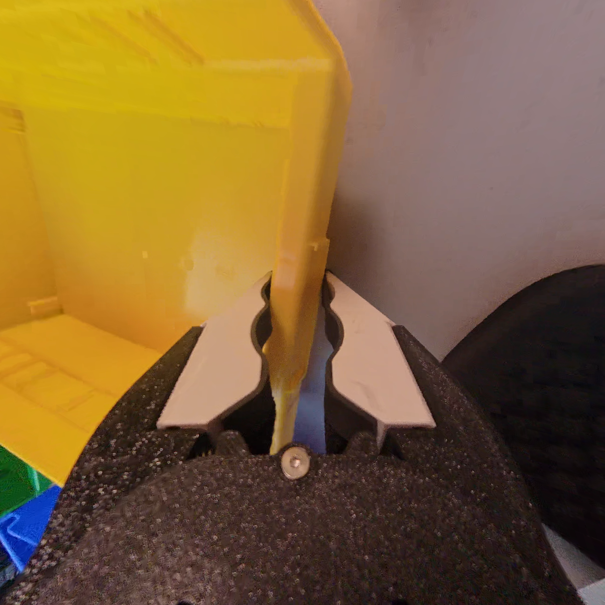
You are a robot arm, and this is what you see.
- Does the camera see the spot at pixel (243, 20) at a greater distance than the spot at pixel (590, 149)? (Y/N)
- N.
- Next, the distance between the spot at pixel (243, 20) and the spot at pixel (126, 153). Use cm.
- The distance is about 15.1 cm.
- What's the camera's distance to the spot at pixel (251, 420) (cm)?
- 7.0 cm, roughly.
